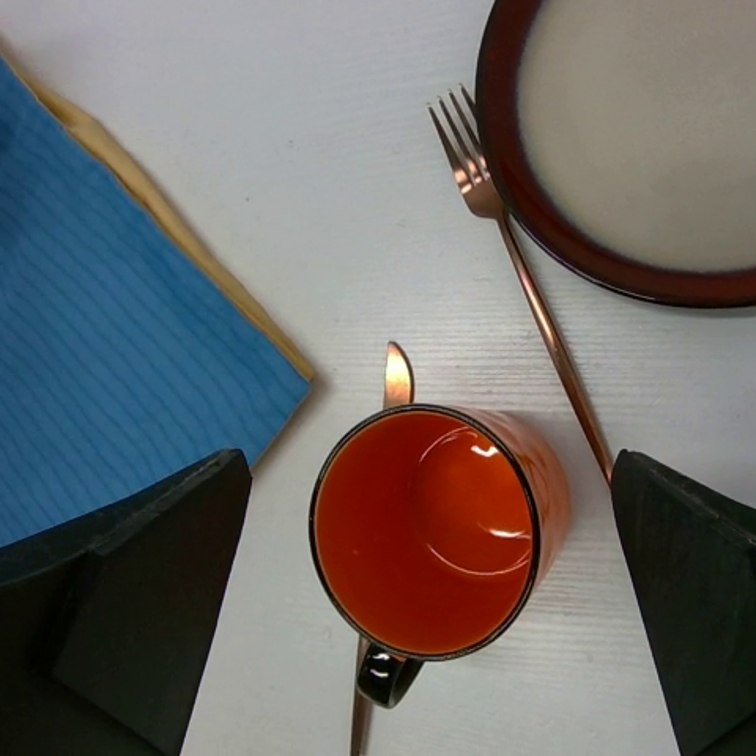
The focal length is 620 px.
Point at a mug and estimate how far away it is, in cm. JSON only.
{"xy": [440, 512], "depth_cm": 30.0}
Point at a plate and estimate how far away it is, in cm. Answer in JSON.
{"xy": [706, 153], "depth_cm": 26.6}
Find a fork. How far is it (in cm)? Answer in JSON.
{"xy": [460, 142], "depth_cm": 30.3}
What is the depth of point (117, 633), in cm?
8.9
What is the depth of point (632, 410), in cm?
27.3
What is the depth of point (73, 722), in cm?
7.9
